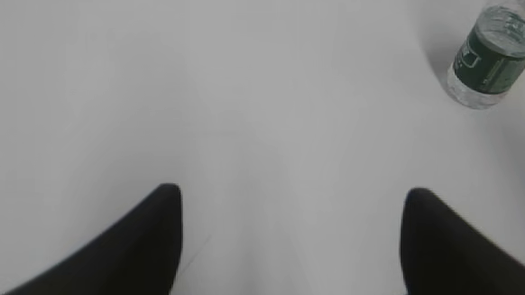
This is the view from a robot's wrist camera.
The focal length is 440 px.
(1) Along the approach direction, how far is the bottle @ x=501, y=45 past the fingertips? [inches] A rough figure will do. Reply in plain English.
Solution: Depth-wise, along the approach, the bottle @ x=501, y=45 lies in front of the fingers by 11 in.
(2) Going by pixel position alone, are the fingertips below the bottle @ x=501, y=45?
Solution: Yes.
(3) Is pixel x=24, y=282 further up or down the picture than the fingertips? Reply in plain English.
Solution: In the picture, pixel x=24, y=282 appears further down.
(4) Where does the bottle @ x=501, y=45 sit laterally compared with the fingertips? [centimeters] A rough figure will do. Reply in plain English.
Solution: The left-right offset of the bottle @ x=501, y=45 with respect to the end effector is 18 cm to the right.
